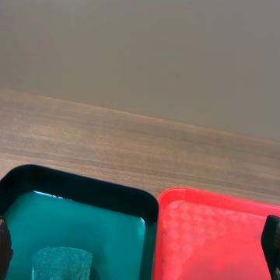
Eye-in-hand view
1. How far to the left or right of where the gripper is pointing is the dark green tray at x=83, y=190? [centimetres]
6.9cm to the left.
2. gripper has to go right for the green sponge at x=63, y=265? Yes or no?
No.
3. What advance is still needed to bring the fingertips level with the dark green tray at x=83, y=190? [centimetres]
Approximately 19.3cm.
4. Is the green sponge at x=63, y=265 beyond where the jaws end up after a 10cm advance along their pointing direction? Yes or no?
No.
